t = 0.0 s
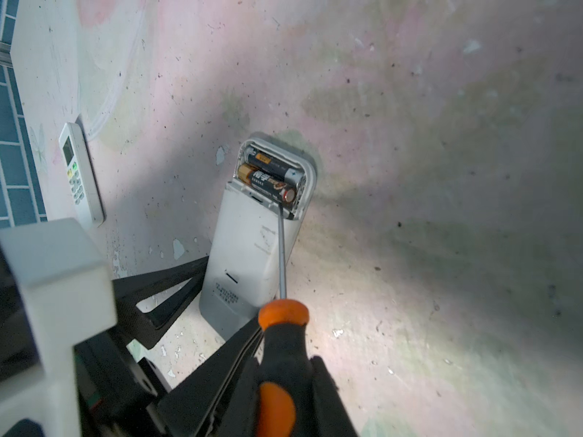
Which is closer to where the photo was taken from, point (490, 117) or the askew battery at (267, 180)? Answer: point (490, 117)
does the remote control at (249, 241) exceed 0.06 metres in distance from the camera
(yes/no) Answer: yes
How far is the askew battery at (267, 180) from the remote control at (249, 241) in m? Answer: 0.037
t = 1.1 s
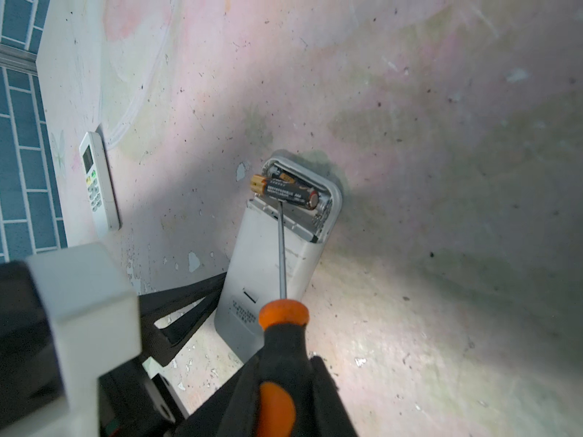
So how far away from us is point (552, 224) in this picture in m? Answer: 0.091
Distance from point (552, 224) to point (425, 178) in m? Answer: 0.044
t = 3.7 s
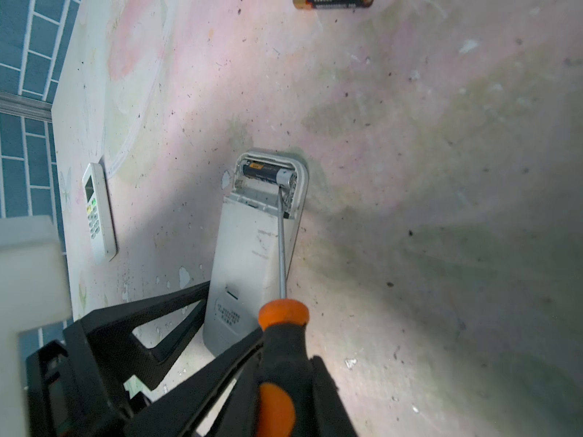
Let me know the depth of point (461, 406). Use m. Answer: 0.098
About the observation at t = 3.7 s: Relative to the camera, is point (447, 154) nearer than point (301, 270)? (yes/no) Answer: yes
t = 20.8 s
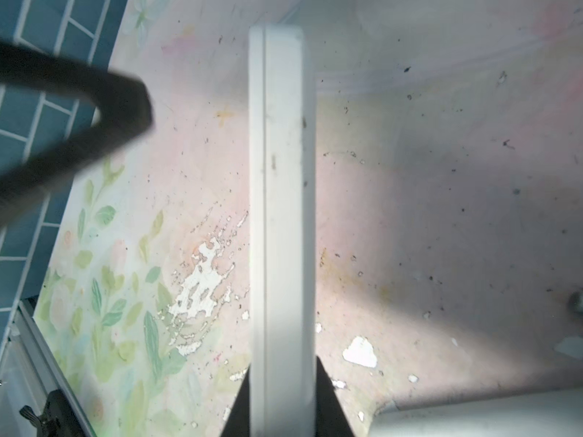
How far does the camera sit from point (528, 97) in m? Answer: 0.144
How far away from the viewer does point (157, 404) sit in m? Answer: 0.236
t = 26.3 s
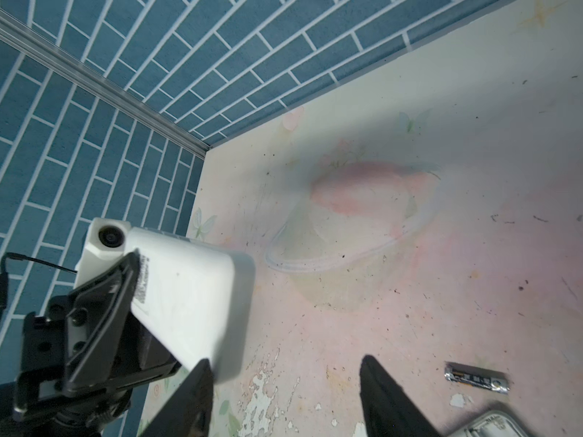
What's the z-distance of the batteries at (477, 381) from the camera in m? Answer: 0.211
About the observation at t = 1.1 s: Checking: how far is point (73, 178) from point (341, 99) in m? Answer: 0.527
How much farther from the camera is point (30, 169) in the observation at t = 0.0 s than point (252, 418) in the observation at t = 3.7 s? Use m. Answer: 0.489
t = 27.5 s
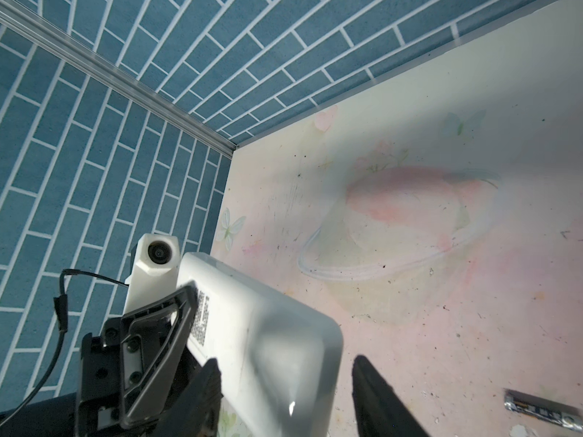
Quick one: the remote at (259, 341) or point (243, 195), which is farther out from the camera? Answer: point (243, 195)
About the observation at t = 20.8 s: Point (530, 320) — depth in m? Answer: 0.128
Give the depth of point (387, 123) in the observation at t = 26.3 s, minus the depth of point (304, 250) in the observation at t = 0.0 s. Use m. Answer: 0.205
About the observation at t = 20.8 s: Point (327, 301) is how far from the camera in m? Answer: 0.175
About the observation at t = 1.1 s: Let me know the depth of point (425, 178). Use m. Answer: 0.113
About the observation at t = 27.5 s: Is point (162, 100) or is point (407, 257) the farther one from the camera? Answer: point (162, 100)
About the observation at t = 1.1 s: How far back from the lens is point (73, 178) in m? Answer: 0.441
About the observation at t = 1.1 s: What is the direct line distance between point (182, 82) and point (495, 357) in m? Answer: 0.267
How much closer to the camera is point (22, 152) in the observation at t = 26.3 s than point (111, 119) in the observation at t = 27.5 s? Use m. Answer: 0.087
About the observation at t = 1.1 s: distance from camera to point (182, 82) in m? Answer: 0.215
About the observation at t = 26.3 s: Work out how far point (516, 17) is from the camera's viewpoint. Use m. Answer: 0.295
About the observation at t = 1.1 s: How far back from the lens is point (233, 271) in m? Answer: 0.164
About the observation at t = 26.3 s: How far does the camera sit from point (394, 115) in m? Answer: 0.351
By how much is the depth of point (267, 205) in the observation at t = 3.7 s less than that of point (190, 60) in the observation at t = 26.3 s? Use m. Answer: 0.339
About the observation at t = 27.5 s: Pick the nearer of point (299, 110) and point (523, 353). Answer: point (523, 353)
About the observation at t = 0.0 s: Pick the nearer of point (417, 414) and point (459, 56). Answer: point (459, 56)
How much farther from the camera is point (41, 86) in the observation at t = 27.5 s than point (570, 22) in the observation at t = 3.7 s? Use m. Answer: 0.372
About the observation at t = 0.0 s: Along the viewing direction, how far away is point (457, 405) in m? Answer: 0.112
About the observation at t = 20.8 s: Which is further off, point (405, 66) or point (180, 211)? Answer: point (180, 211)
